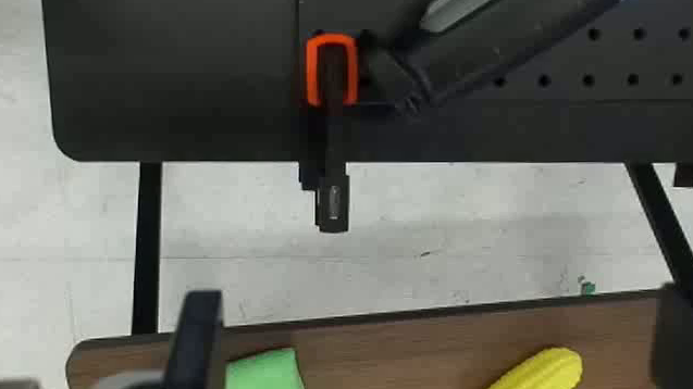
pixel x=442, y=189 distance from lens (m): 1.391
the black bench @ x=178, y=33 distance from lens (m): 0.485
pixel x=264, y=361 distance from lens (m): 0.567
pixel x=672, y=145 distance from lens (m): 0.526
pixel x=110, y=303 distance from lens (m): 1.395
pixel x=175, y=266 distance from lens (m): 1.390
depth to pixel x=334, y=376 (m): 0.591
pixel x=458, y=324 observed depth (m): 0.589
